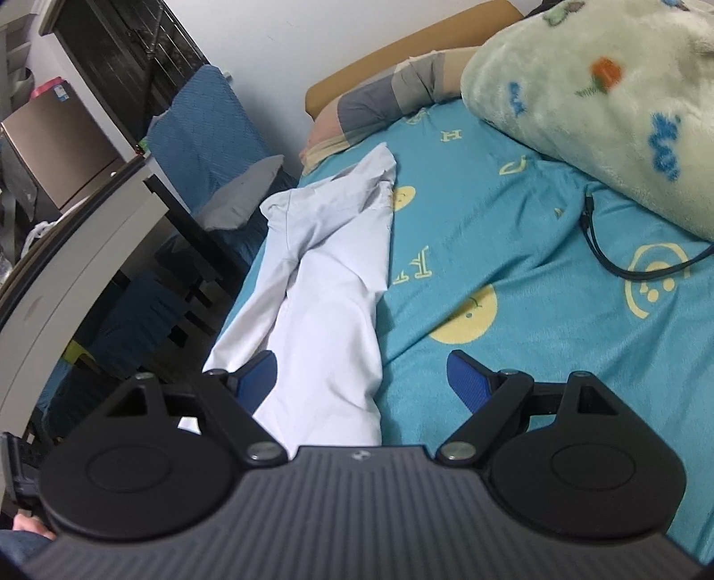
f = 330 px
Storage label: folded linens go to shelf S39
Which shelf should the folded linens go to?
The folded linens should go to shelf S39.

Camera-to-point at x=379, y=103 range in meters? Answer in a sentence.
The distance from the camera to the point at x=379, y=103 is 0.763m.

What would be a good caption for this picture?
A robot gripper reaches over a bed where a white cloth lies waiting.

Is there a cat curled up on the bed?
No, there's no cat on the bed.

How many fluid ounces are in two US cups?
Two US cups hold 16 US fluid ounces.

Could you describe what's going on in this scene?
A gripper with dark jaws and blue pads is held over a bed covered in a teal sheet with yellow smiley faces. A white piece of cloth lies along the edge of the bed, with a patterned pillow and a fluffy pale green item further back. To the left are a table edge and a chair draped in blue.

